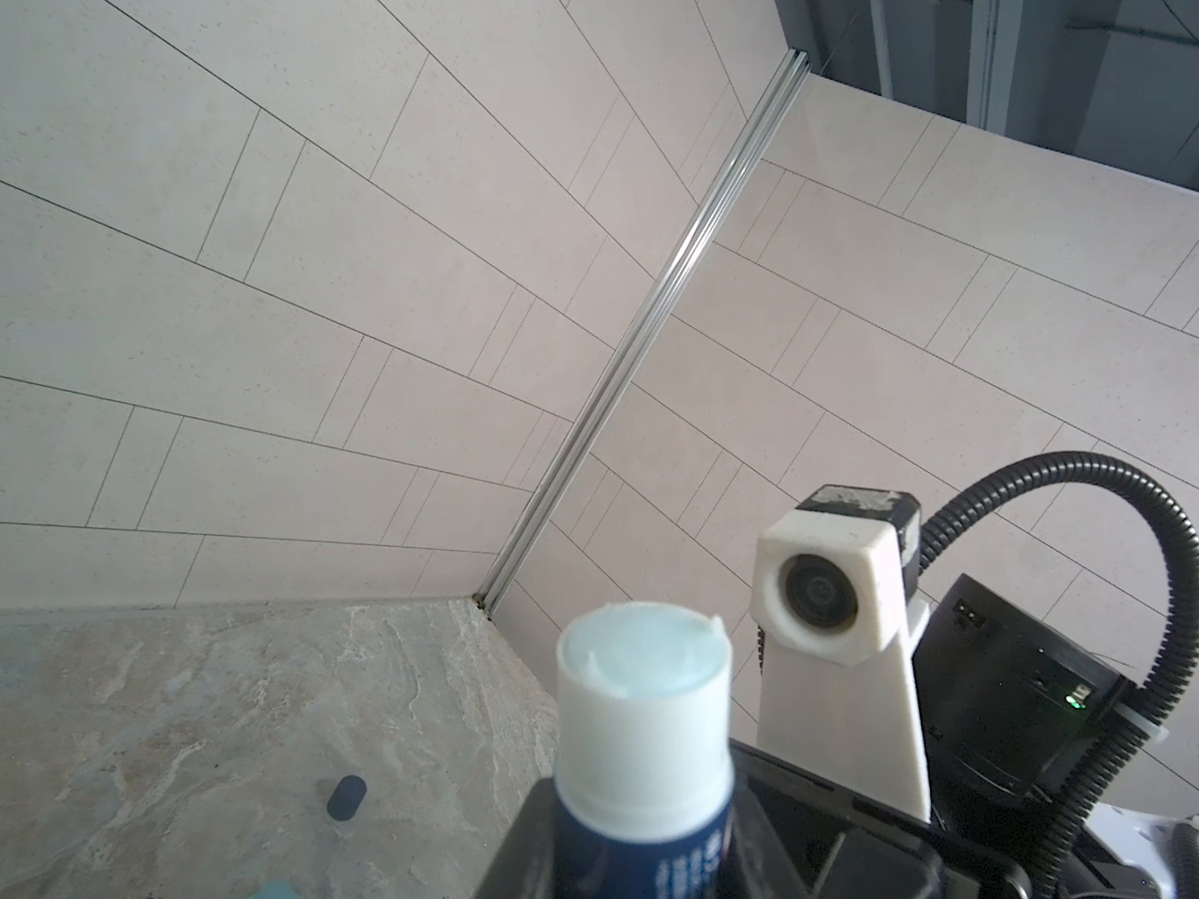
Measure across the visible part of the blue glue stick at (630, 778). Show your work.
Real size: about 2.4 cm
Opposite edges: (554, 778), (733, 778)
Apparent size = 733 - 554 = 179 px
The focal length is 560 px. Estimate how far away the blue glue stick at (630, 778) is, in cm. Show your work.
Distance = focal length * real size / apparent size = 560 * 2.4 / 179 = 7.5 cm
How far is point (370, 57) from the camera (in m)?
0.492
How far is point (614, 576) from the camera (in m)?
0.906
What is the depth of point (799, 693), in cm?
16.6
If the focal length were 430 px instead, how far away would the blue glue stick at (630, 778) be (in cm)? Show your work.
Distance = focal length * real size / apparent size = 430 * 2.4 / 179 = 5.8 cm
